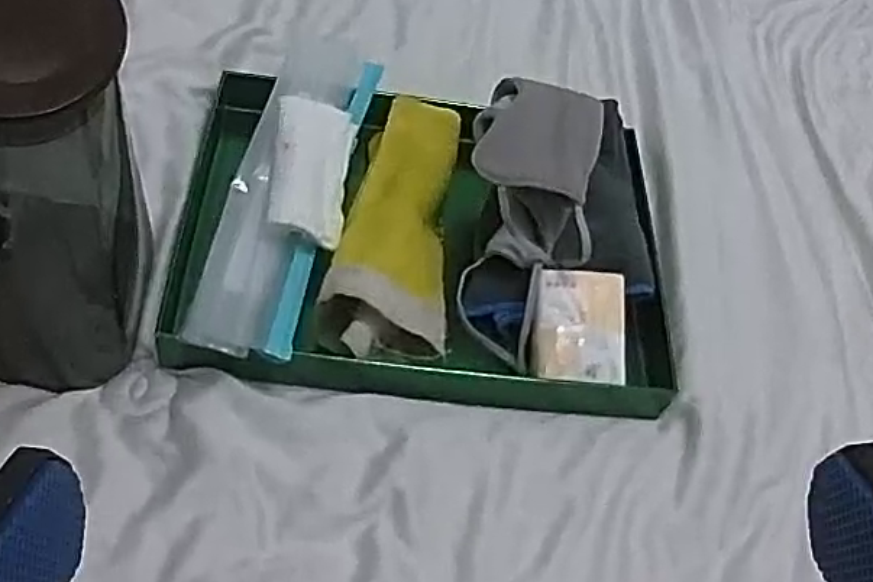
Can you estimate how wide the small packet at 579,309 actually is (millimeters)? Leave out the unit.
54
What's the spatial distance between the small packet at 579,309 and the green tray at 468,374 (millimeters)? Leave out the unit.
78
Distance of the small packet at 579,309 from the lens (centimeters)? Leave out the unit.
50.5
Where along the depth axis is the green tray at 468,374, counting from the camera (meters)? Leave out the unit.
0.471
